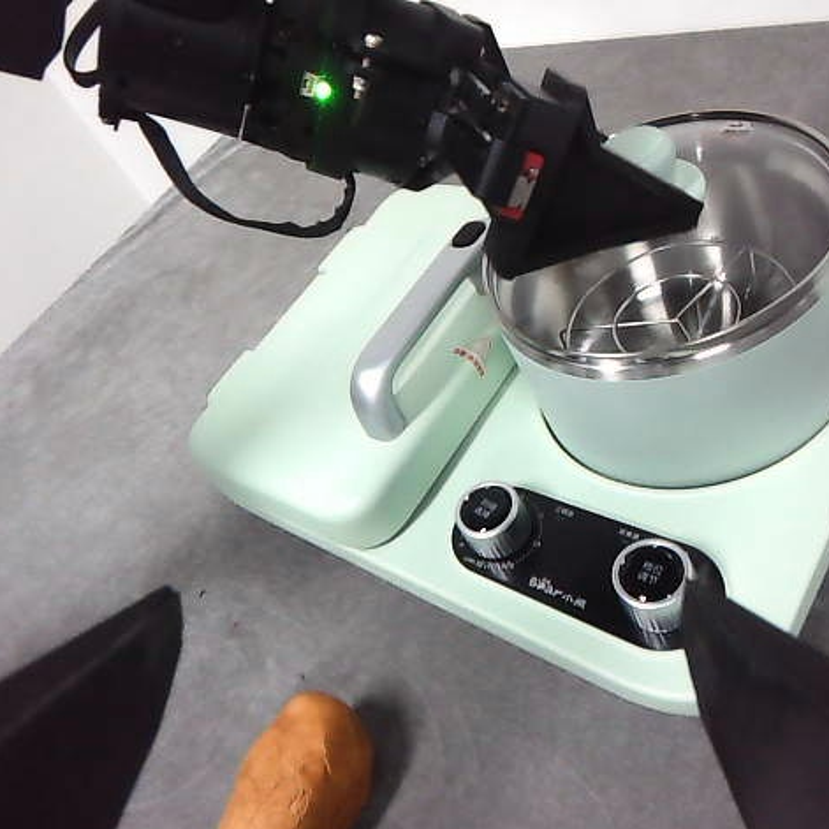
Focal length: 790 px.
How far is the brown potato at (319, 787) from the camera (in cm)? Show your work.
Physical size ~ 6.1 cm
Opposite edges: (245, 759), (365, 805)
Apparent size = sqrt((365 - 245)**2 + (805 - 759)**2) = 129 px
Distance = focal length * physical size / apparent size = 790 * 6.1 / 129 = 37.4 cm
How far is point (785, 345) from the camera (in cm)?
30.6
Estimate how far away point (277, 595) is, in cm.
49.9
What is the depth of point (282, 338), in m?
0.511
